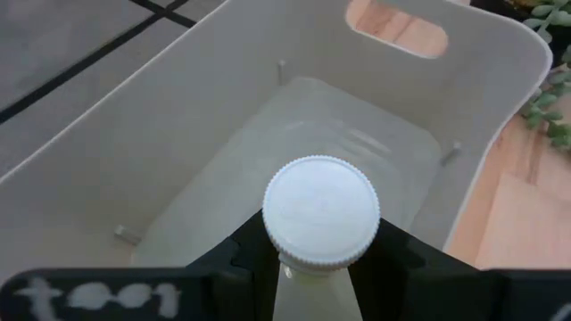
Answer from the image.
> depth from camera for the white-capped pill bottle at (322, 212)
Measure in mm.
71
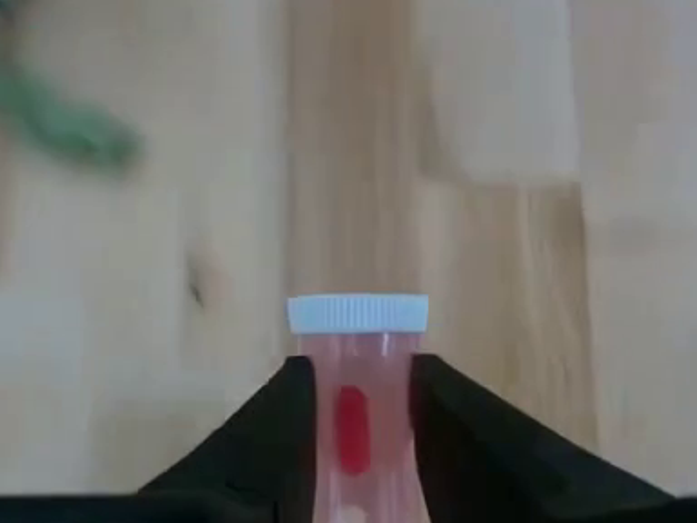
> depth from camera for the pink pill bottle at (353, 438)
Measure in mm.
124
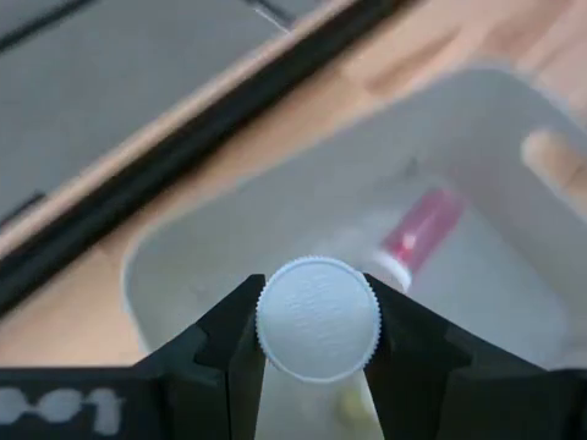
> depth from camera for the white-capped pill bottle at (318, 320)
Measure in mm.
81
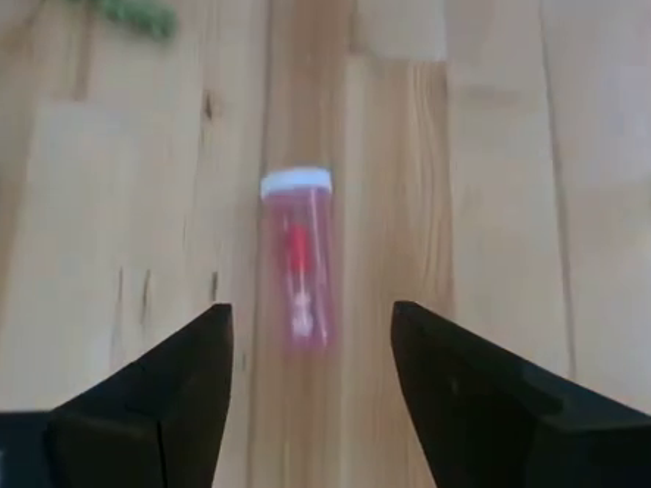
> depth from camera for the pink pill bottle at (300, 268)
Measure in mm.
189
